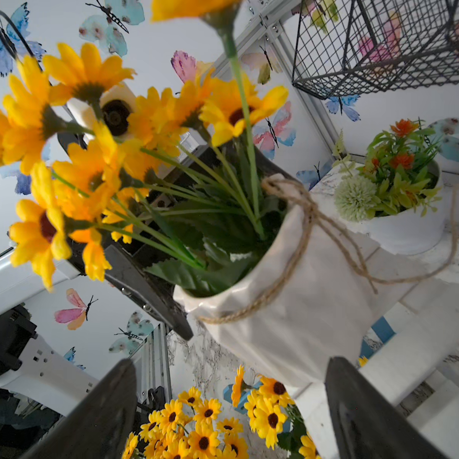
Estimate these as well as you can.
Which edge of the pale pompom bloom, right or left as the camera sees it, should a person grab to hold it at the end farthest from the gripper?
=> right
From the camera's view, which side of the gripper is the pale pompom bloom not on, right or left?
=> left
